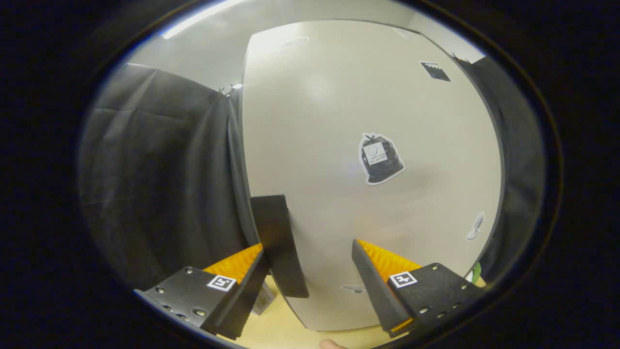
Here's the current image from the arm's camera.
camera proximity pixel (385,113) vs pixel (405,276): Pixel (405,276).
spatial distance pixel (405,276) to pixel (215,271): 130 millimeters.
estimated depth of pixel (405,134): 147 millimeters.
